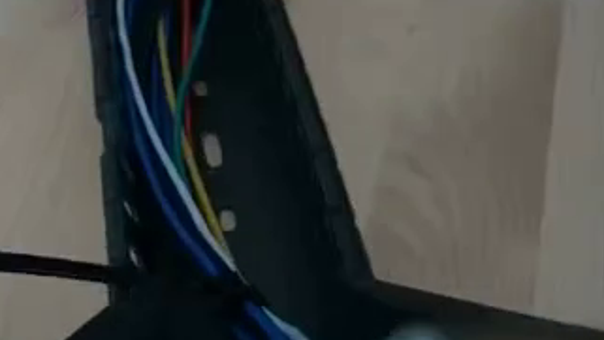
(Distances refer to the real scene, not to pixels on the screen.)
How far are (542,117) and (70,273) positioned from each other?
142 millimetres

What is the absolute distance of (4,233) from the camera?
0.566ft

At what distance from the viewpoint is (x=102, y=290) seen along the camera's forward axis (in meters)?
0.163

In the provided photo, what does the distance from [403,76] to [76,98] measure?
10.7 centimetres

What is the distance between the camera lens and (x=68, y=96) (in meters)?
0.200

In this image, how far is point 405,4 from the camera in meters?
0.213

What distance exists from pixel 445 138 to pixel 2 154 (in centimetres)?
13.9

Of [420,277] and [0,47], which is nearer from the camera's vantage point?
[420,277]

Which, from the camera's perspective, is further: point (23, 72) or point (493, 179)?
point (23, 72)

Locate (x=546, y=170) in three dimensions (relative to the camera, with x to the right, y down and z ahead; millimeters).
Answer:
(65, 0, 178)

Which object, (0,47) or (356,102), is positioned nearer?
(356,102)

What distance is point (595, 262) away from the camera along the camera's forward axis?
6.43 inches

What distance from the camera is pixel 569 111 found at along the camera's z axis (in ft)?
0.616

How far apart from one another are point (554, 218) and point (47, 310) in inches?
5.41

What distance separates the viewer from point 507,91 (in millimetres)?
192

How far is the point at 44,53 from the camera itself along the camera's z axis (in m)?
0.211

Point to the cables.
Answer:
(175, 79)

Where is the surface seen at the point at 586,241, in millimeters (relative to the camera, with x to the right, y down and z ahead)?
(70, 18, 166)
